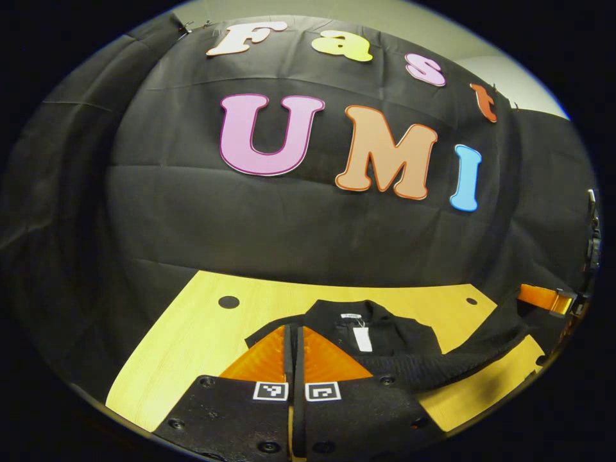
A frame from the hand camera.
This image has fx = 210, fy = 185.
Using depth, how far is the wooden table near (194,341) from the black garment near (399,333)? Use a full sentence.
Measured in 3D, the distance from the wooden table near (194,341) to the black garment near (399,333) is 16.2 in.
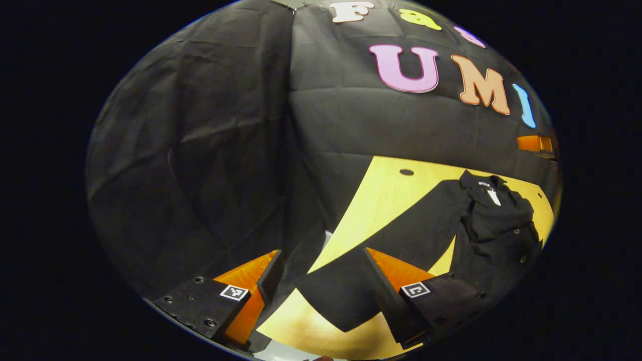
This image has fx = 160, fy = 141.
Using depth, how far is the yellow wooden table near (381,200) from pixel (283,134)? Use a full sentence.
Measured in 3D, the distance from the yellow wooden table near (381,200) to pixel (283,134) is 22.1 in.
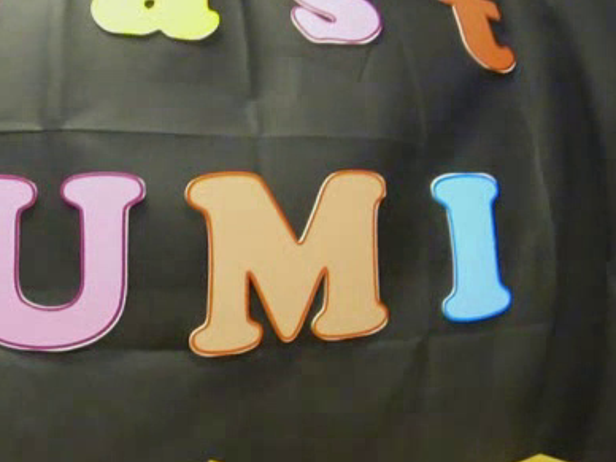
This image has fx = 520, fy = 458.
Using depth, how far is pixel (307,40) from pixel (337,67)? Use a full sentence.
Measured in 3D, the distance from pixel (307,40) to pixel (337,67) is 3.0 in.
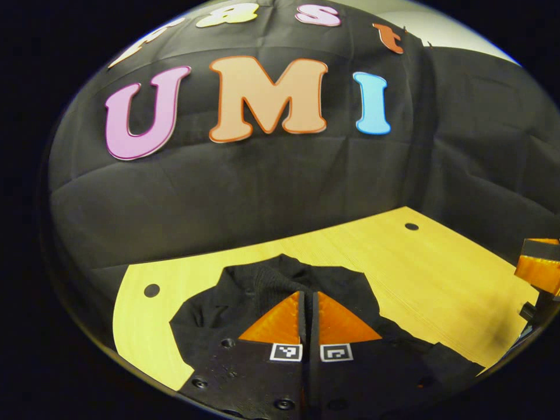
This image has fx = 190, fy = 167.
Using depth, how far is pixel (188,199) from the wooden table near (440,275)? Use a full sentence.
Measured in 3D, the distance from pixel (188,199) to the wooden table near (440,275) is 26.5 in.
